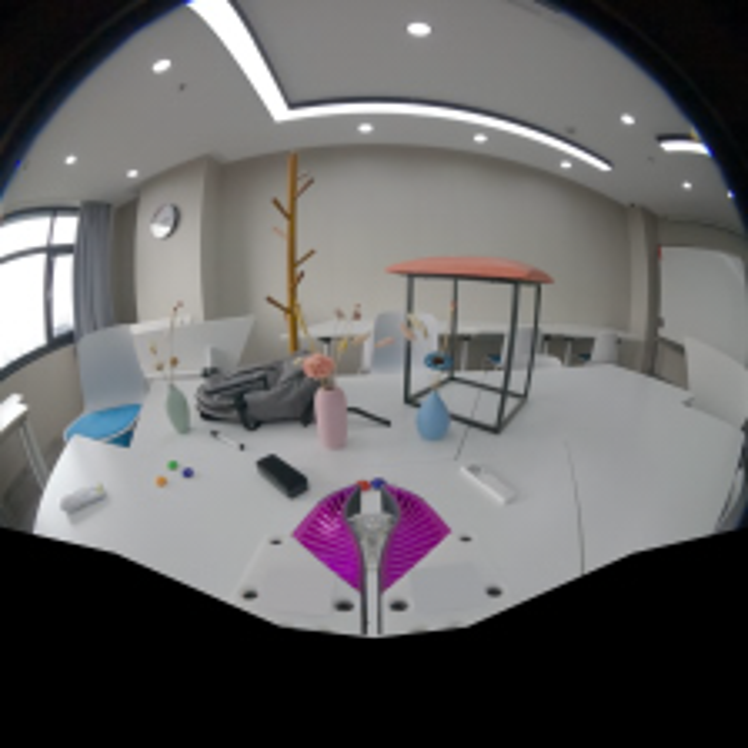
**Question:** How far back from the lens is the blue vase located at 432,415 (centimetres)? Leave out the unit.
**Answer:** 79.2

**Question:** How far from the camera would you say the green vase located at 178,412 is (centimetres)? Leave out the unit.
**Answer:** 78.3

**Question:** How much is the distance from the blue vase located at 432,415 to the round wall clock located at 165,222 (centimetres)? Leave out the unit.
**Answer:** 335.6

